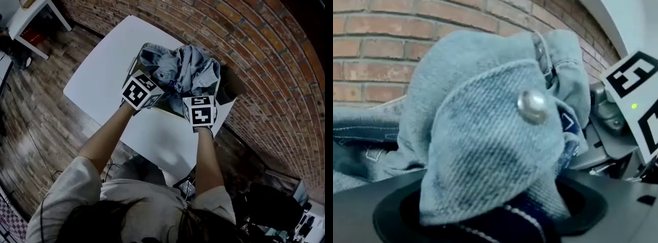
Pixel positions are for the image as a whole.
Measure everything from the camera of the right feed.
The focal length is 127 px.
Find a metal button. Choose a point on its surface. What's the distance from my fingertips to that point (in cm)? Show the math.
Where the fingertips would meet: at (503, 166), depth ≈ 11.0 cm
Metal button: at (531, 106), depth ≈ 7.5 cm
Forward = object depth - fingertip depth = 7.5 - 11.0 = -3.5 cm
Right of the fingertips ≈ 1.4 cm
Down from the fingertips ≈ -5.4 cm
Total distance = √(forward² + right² + down²) = √((-3.5)² + 1.4² + (-5.4)²) = 6.6 cm
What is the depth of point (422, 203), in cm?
6.6
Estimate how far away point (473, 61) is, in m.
0.090
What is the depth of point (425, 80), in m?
0.094
